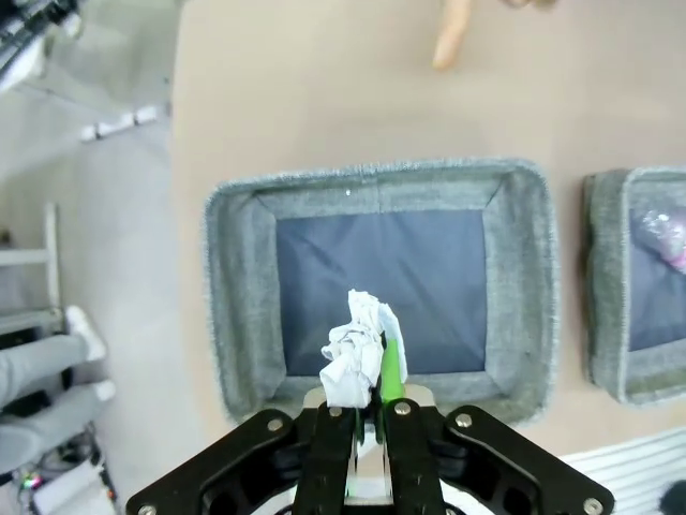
Estimate, in the real 3D scene, the distance from the point at (x=582, y=491) to the point at (x=292, y=426).
Answer:
roughly 8.0 cm
What's the camera's distance to the point at (x=387, y=82)?
Answer:
roughly 37.0 cm
Looking at this photo, what's the depth of the point at (x=292, y=426)?
Answer:
roughly 10.4 cm
what depth is the point at (x=492, y=339) at
Answer:
roughly 35.8 cm
